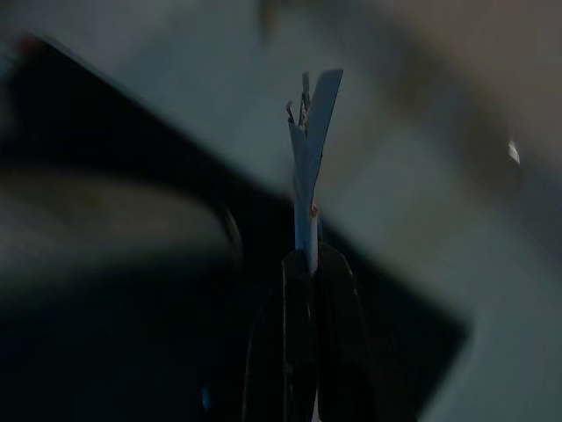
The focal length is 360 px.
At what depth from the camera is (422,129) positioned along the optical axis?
865 mm

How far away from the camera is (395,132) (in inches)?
34.16

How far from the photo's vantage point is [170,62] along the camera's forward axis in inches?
37.73

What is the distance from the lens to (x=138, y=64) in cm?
97.6

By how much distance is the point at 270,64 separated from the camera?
0.911 metres
